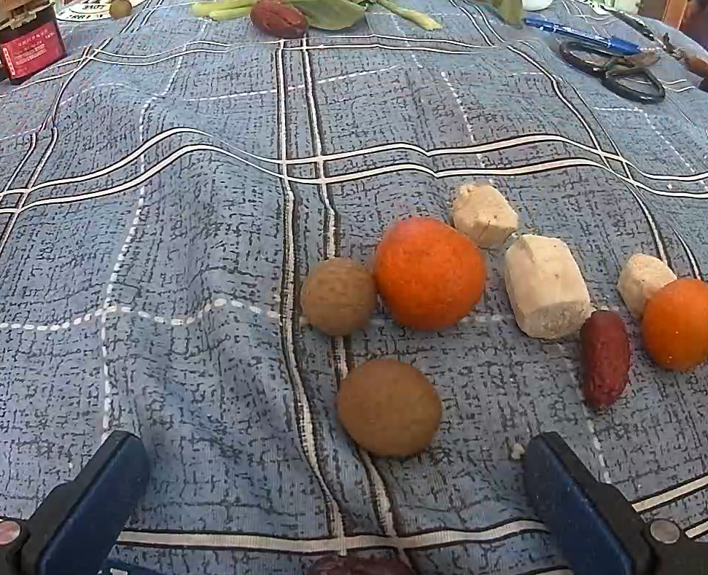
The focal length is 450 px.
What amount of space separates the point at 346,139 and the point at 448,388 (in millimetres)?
123

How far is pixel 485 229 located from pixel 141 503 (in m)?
0.136

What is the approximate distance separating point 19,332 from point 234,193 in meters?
0.093

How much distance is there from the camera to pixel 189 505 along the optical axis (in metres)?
0.096

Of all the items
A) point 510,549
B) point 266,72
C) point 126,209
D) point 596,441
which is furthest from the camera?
point 266,72

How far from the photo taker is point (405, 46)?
0.901ft

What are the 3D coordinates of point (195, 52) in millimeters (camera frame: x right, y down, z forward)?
(-106, -161, 263)

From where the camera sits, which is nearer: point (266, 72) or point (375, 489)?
point (375, 489)

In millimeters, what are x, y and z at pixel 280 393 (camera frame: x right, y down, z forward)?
(-19, 27, 111)

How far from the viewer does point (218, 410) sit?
0.113 meters

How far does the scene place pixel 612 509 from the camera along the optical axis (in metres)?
0.069

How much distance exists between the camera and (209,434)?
4.26 inches

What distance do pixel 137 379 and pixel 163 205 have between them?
76 mm

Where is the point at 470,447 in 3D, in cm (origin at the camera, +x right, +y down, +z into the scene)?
(3.2, 4.3, 11.3)

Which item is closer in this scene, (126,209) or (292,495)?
(292,495)

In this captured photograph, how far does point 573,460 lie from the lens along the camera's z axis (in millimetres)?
88

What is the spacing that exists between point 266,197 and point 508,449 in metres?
0.113

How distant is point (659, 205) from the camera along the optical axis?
0.610ft

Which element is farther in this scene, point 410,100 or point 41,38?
point 41,38

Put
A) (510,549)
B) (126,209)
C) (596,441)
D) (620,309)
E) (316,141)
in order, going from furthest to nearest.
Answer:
1. (316,141)
2. (126,209)
3. (620,309)
4. (596,441)
5. (510,549)

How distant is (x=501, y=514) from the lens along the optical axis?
0.095m

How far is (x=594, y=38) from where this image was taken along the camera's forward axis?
33.1 cm

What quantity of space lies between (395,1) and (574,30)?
169 mm
